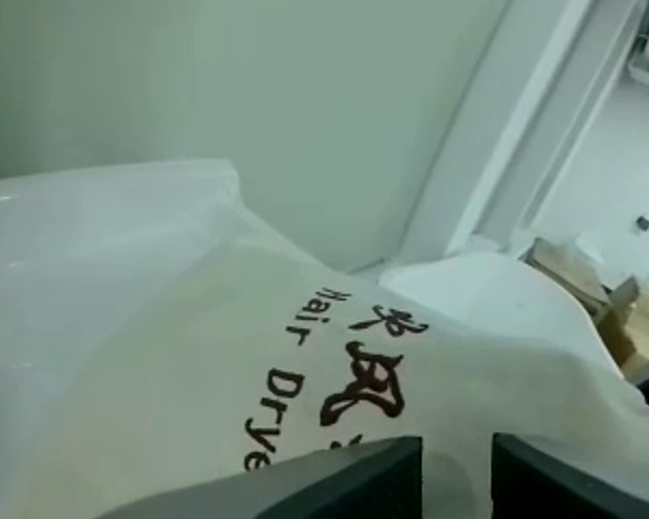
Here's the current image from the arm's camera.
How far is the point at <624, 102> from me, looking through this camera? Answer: Around 2505 millimeters
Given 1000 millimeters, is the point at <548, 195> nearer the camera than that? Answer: No
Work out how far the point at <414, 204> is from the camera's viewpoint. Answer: Around 1123 millimeters
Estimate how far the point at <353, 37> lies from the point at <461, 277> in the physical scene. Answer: Around 946 millimeters
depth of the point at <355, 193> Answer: Around 833 millimeters
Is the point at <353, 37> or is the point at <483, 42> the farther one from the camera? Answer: The point at <483, 42>
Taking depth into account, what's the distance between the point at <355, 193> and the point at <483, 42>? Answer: Around 628 millimeters
